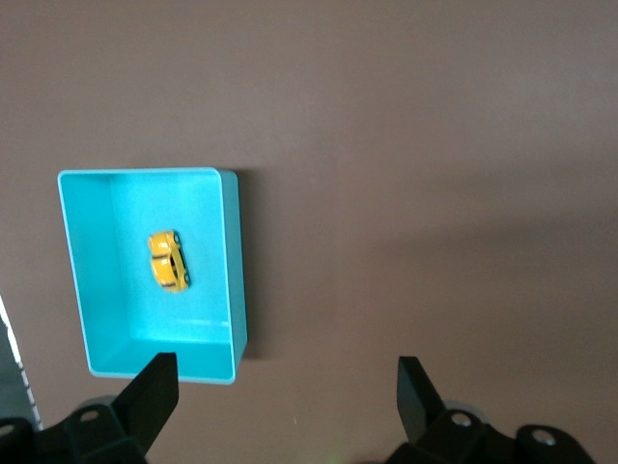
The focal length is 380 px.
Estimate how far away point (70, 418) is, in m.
0.105
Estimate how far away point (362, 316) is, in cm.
61.7
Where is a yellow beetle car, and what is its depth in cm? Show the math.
Pixel: (170, 273)
Opposite edges: (160, 232), (175, 292)
Size in the image = √((175 − 160)² + (292 − 232)²) = 62 px
Actual size ≈ 10.2 cm
Depth = focal length × actual size ÷ size in the image = 380 × 10.2 ÷ 62 = 62.5 cm
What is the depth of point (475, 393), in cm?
62.3
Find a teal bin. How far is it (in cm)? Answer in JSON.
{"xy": [133, 321], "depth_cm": 66.9}
